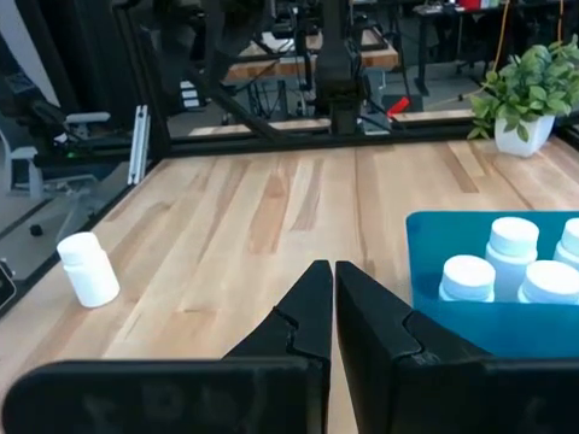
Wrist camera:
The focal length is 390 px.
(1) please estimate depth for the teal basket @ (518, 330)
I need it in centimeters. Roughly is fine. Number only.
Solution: 28
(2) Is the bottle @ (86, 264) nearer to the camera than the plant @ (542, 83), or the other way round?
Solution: bottle
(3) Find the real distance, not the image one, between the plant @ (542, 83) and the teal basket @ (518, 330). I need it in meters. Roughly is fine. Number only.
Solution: 0.44
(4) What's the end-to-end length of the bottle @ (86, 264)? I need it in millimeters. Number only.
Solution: 77
